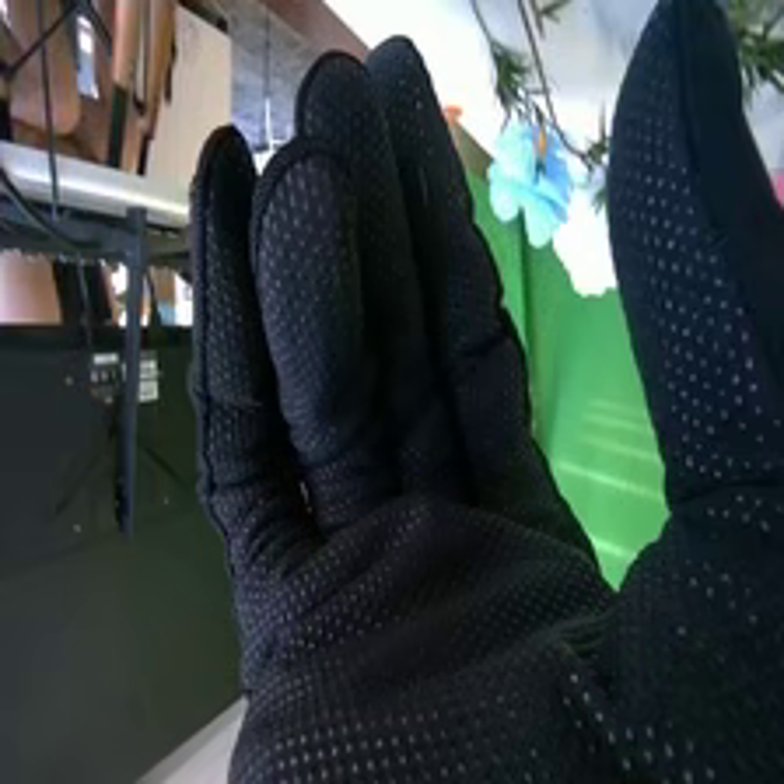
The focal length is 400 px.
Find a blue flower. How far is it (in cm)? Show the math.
Pixel: (530, 176)
Edge pixels: (492, 178), (568, 193)
Apparent size = √((568 - 492)² + (193 - 178)²) = 77 px
Actual size ≈ 4.1 cm
Depth = focal length × actual size / apparent size = 400 × 4.1 / 77 = 21.3 cm
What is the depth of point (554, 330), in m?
0.917
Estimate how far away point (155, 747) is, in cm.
57.8
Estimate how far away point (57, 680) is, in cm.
49.1
